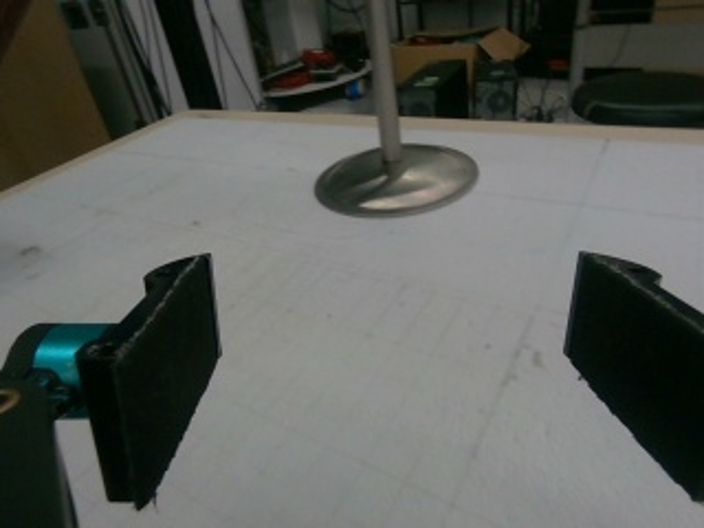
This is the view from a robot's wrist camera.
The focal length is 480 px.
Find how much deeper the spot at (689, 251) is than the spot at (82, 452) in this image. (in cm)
5.9 centimetres
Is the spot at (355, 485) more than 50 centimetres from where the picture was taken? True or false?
false
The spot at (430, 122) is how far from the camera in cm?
55.2 centimetres
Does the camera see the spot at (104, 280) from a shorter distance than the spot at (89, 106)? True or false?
true
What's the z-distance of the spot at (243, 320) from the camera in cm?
30.1 centimetres
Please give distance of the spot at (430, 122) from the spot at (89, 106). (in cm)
184.9 centimetres
